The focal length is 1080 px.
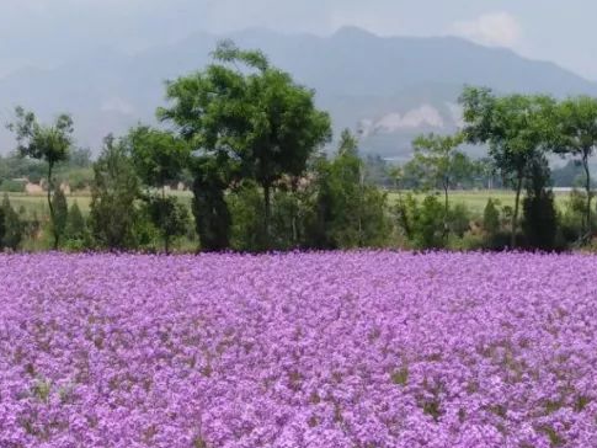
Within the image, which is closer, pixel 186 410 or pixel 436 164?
pixel 186 410

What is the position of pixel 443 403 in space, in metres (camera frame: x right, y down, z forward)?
(1.09, 1.34, 8.00)

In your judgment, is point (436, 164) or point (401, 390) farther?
point (436, 164)

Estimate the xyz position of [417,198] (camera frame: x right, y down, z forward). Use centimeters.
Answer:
(399, -83, 3620)

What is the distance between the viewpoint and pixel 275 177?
31425mm

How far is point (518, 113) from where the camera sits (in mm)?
32471

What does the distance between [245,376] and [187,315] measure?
3.16 meters

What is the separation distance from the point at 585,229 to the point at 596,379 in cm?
2485

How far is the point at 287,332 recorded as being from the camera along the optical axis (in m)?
10.7

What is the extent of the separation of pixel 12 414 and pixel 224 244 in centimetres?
2488

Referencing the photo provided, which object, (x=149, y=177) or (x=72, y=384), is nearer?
(x=72, y=384)

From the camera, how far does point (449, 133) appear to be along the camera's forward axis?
130 feet

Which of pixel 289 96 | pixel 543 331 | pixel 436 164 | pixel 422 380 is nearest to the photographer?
pixel 422 380

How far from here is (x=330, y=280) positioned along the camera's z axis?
53.8 ft

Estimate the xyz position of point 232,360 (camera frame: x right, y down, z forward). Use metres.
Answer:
(-0.61, 1.25, 9.86)

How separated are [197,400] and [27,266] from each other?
12.6 metres

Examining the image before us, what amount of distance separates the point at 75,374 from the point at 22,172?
69.6m

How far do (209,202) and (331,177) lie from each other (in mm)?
3651

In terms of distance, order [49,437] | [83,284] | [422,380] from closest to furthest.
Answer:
[49,437], [422,380], [83,284]

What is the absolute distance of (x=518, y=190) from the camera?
108 ft

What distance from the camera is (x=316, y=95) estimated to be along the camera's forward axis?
3142cm

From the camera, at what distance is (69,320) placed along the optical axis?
12.1 metres

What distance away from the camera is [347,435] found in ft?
23.5
